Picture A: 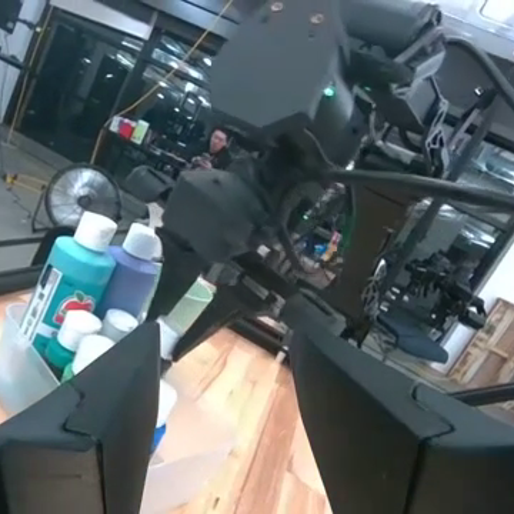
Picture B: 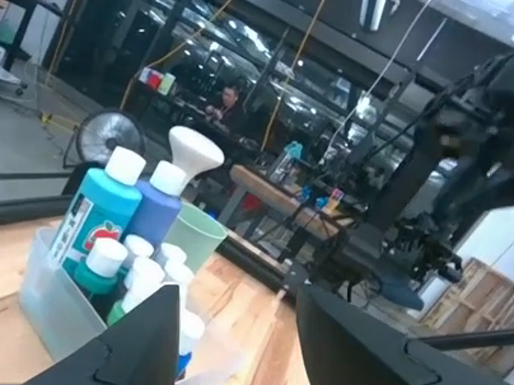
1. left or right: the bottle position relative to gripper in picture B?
left
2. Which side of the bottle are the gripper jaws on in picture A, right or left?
right
